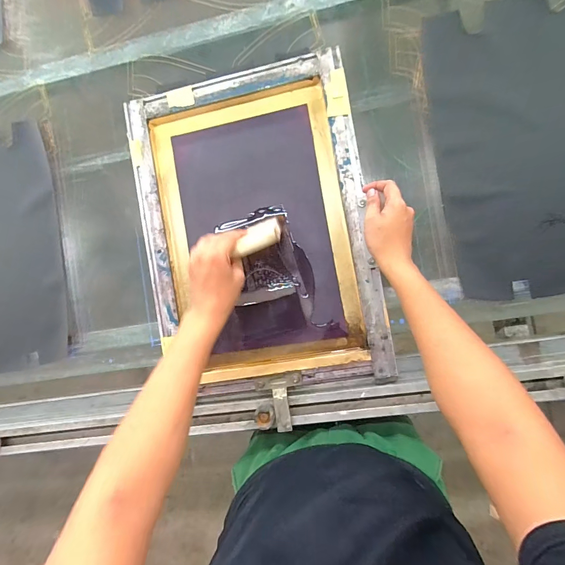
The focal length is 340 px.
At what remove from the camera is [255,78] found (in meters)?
0.57

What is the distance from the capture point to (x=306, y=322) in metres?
0.60

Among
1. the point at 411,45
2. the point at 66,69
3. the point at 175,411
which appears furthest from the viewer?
the point at 66,69

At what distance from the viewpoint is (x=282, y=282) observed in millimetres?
602

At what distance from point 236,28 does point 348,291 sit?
0.52 meters

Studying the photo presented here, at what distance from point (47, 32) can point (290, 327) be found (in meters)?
0.74

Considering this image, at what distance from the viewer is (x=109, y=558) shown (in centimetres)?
29.0

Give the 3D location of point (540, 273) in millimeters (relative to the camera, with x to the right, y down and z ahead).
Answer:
(435, -16, 568)

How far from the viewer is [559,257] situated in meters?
0.55

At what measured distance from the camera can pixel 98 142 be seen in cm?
68.2

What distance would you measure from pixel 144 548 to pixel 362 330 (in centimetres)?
41.0

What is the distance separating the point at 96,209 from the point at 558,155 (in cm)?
83.8

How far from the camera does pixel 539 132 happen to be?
590 millimetres

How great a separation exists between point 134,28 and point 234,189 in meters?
0.40

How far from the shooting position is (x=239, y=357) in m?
0.61

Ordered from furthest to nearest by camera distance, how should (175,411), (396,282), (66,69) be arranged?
(66,69) > (396,282) > (175,411)

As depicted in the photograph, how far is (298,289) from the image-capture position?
598 mm

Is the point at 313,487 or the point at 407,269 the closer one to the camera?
the point at 313,487

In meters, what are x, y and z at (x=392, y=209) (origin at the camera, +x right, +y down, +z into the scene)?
(0.156, -0.103, 0.479)

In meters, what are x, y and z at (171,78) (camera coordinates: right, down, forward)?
(-0.213, -0.391, 0.646)

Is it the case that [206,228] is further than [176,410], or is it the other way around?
[206,228]

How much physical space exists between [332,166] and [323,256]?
0.16 m

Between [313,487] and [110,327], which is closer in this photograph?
[313,487]
